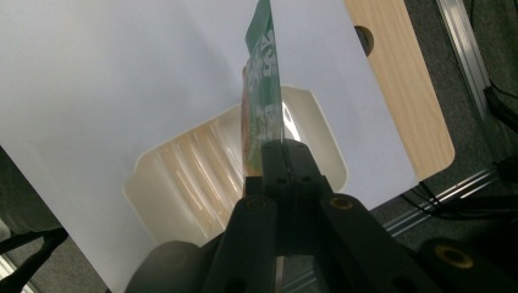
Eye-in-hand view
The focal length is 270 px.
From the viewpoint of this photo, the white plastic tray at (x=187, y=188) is 14.6 inches away.
